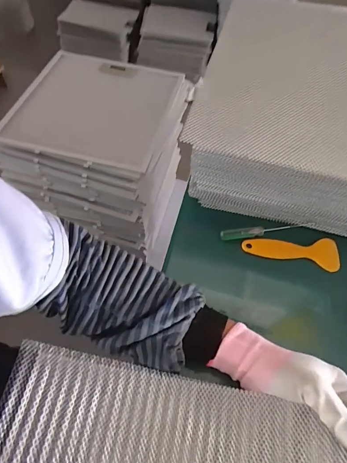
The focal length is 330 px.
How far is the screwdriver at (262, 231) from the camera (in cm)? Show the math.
Edges: (220, 236), (302, 226)
True span across the line of sight ≈ 11.5 cm
Apparent span = √((302 - 220)² + (236 - 226)²) = 83 px
Distance from the camera = focal length · true span / apparent span = 330 · 11.5 / 83 = 45.7 cm
